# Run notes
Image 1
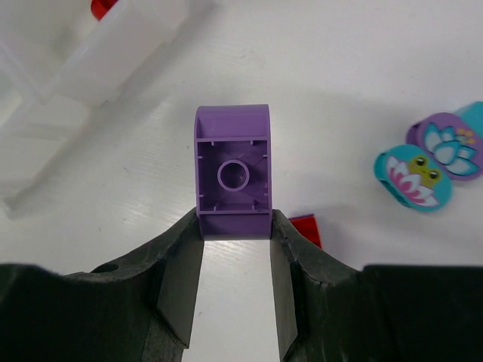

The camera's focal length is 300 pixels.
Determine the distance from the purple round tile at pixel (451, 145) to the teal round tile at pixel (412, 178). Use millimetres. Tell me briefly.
Somewhere around 40 mm.
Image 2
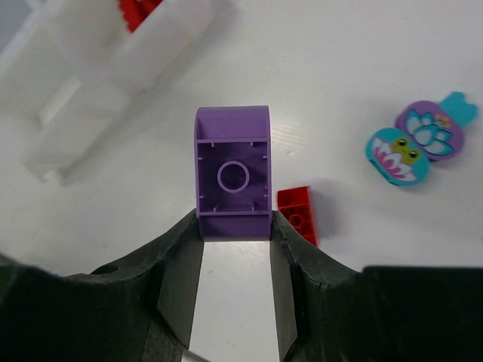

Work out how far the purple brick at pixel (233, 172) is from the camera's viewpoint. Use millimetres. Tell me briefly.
I'd say 124 mm.
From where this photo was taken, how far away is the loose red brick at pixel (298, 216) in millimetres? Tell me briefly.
It's about 283 mm away.
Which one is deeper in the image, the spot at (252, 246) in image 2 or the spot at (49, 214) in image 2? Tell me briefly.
The spot at (49, 214) in image 2 is further.
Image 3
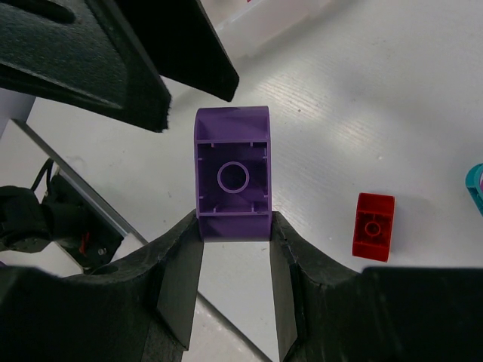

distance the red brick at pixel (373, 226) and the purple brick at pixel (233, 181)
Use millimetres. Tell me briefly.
Best guess: 195 mm.
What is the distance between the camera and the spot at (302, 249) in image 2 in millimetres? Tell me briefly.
That's 93 mm.
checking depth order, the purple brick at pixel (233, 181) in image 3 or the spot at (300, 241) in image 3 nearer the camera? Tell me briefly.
Should be the spot at (300, 241) in image 3.
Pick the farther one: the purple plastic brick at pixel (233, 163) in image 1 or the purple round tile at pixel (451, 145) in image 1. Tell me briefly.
The purple round tile is more distant.
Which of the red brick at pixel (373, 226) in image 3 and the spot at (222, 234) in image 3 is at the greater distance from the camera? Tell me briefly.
That's the red brick at pixel (373, 226) in image 3.
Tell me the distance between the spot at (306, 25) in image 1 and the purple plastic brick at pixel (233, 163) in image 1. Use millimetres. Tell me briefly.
Straight line: 231 mm.
